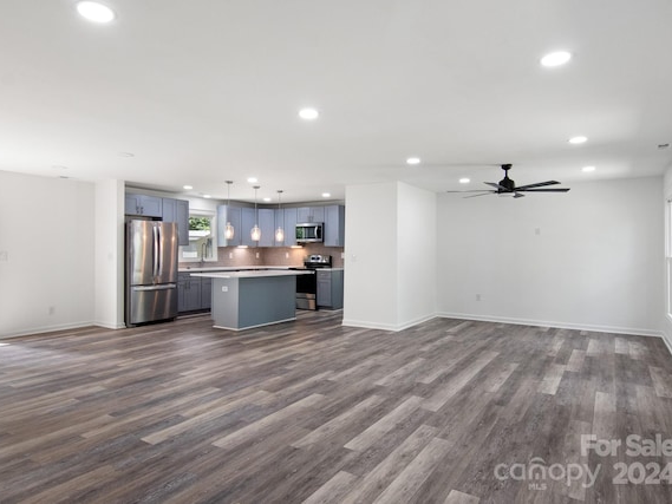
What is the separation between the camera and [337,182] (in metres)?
7.06

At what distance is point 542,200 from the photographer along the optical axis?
748cm

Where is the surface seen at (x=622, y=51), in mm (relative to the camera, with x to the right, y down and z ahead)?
(1613, -1130, 2446)

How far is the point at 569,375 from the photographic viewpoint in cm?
449

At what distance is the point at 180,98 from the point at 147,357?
10.6 ft

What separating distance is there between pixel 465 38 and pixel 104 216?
21.9 ft

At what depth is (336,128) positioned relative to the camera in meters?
3.95

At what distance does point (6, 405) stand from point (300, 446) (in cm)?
256

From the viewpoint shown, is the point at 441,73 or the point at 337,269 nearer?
the point at 441,73

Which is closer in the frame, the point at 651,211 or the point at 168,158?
the point at 168,158

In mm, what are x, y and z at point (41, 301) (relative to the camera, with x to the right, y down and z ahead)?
(-4572, 770, 6513)

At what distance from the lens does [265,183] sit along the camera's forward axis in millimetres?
7263

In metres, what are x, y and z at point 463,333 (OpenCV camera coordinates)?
(1.99, 1.27, 6.72)

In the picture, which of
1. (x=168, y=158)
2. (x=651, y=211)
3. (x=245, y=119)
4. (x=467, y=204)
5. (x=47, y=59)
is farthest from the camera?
(x=467, y=204)

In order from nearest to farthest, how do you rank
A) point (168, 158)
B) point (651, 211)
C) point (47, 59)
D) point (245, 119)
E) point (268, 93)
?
point (47, 59)
point (268, 93)
point (245, 119)
point (168, 158)
point (651, 211)

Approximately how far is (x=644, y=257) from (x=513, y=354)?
3107 mm

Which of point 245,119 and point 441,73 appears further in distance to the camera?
point 245,119

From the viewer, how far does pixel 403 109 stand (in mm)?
3434

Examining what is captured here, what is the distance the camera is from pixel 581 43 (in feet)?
7.71

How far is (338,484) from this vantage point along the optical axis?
2333 millimetres

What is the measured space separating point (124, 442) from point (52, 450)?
1.38ft

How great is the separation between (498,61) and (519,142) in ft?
6.83

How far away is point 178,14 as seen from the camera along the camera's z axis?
2.05m
